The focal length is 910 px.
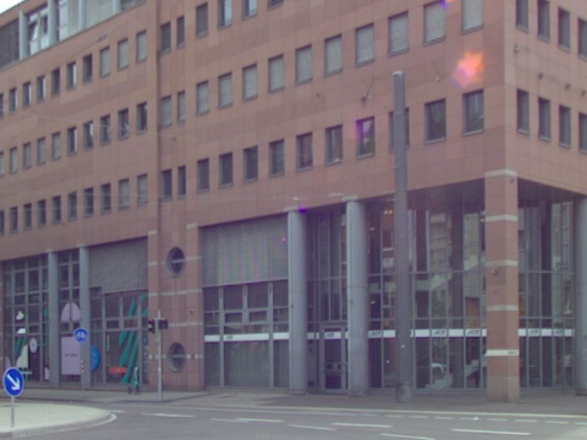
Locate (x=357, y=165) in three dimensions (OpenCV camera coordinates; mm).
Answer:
(2127, -1778, 32650)

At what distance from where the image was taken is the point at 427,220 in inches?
1293

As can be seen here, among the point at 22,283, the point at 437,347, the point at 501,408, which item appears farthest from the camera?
the point at 22,283

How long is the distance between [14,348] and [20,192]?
8.18 m

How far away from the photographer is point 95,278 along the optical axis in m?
42.9

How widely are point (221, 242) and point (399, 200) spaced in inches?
401

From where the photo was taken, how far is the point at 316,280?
115ft

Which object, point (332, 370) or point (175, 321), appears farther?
point (175, 321)

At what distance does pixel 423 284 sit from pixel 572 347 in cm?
574

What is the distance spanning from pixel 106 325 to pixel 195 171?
30.1 ft

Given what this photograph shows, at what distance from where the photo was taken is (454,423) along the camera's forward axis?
22.3 m

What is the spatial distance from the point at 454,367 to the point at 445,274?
375cm

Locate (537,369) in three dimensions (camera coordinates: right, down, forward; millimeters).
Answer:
(9590, 5810, 36800)

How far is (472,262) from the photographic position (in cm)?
3513

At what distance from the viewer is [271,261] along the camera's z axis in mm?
35110

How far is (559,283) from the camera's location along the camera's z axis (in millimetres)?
33891

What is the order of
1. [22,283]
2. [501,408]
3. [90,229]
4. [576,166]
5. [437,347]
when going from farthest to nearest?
[22,283], [90,229], [437,347], [576,166], [501,408]

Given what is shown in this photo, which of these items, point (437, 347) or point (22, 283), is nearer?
point (437, 347)

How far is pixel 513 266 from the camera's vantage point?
28703 millimetres

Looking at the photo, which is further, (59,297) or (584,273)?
(59,297)

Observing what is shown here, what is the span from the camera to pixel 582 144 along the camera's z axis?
33227 millimetres

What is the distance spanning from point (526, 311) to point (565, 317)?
1.83m

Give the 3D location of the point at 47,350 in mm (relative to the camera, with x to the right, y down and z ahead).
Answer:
(-12477, 6379, 44586)
